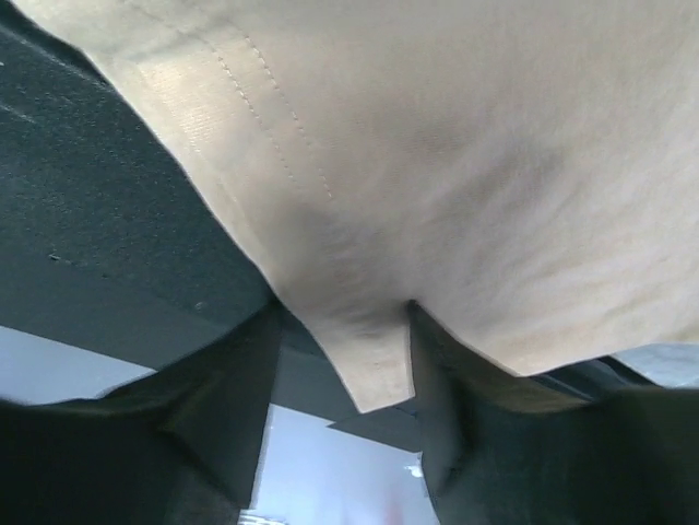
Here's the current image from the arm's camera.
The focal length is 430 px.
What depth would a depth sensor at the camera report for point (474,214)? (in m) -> 0.116 m.
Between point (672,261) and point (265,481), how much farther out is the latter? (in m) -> Point (265,481) is farther by 0.187 m.
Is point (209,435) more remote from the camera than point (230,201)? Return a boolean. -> false
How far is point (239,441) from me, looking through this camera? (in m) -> I'd say 0.095 m.
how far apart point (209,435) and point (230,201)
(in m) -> Roughly 0.059 m in a straight line.
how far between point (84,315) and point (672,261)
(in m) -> That's roughly 0.195 m.
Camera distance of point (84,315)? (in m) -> It's about 0.151 m away.
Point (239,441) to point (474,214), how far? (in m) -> Somewhere around 0.081 m.
